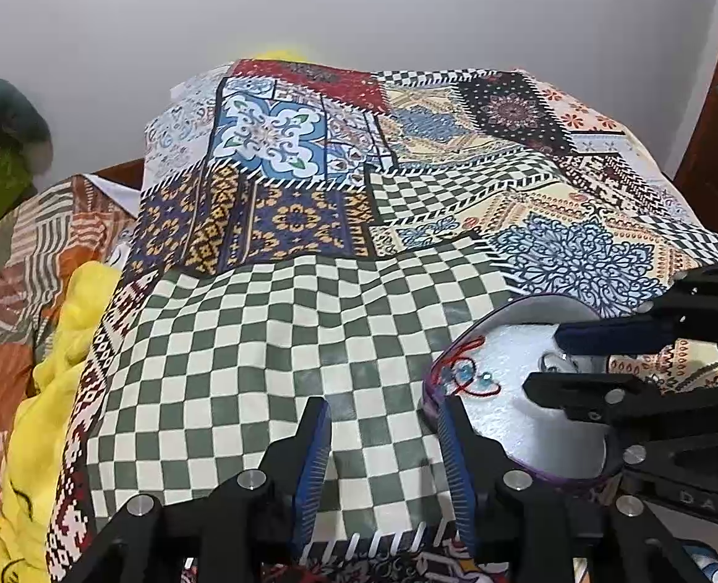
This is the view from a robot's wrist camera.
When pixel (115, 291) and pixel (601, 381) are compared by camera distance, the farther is pixel (115, 291).
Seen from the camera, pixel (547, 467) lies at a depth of 5.2 inches.
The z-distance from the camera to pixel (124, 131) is 42.8 inches.
